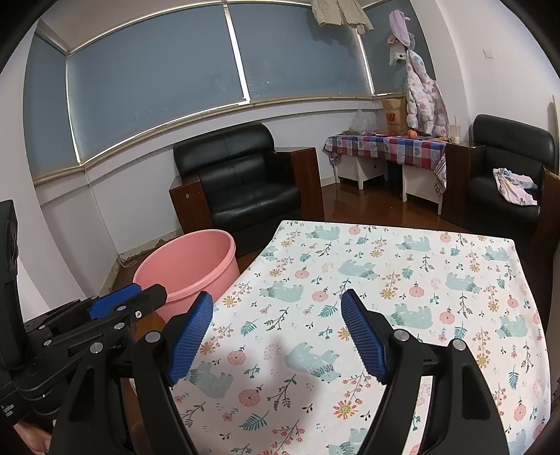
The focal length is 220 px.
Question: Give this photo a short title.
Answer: Robot gripper in a living room

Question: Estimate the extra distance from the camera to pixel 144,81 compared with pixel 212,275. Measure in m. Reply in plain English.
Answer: That's about 0.84 meters.

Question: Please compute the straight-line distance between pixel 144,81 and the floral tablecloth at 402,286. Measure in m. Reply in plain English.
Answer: Around 2.07 meters.

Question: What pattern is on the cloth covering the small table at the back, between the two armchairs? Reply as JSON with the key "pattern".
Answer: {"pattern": "plaid"}

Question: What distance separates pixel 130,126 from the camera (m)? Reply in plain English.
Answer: 1.29 meters or so.

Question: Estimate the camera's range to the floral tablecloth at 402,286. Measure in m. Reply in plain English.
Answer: Its depth is about 0.27 meters.

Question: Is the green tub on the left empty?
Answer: The tub on the left is pink, not green, and its inside can't be fully seen from here.

